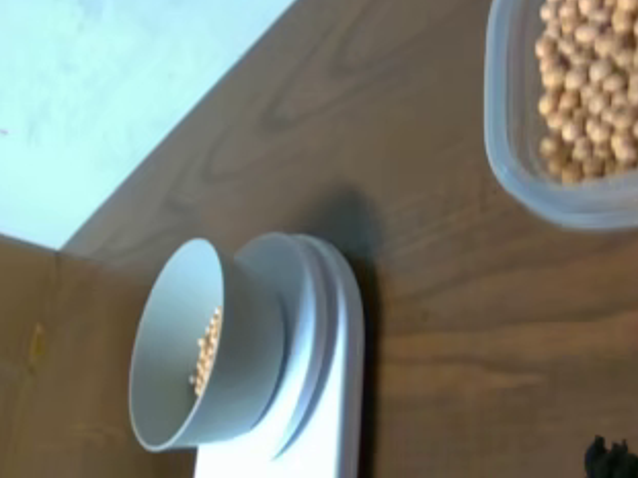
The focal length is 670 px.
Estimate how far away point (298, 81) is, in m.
0.516
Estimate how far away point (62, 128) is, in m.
0.800
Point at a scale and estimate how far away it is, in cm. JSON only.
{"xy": [277, 474], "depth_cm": 36.0}
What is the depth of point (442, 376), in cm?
30.5
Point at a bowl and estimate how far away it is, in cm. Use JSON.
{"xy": [204, 284], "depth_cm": 41.7}
